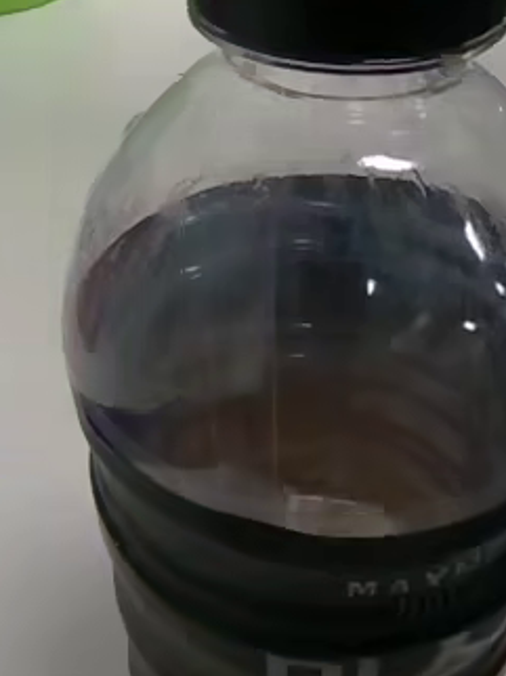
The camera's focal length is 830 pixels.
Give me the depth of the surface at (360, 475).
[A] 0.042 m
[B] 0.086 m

[B] 0.086 m

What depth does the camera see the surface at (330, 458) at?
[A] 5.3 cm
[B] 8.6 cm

[B] 8.6 cm

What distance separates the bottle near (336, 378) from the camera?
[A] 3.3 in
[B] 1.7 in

[A] 3.3 in

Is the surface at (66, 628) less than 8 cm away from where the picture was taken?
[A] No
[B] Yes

[A] No

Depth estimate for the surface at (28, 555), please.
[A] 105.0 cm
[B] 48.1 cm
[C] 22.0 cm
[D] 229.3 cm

[C] 22.0 cm

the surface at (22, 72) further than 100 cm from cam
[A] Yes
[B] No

[B] No

